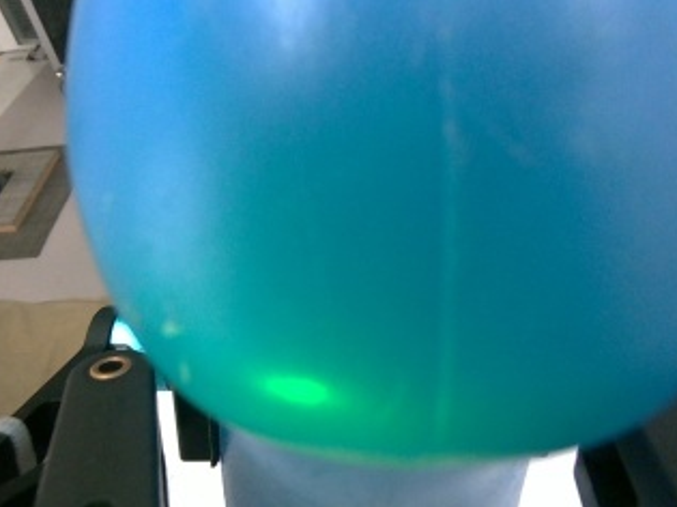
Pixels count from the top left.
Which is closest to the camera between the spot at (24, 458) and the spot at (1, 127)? The spot at (24, 458).
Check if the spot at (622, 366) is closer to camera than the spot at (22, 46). Yes.
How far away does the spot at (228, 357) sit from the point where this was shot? 58 millimetres.
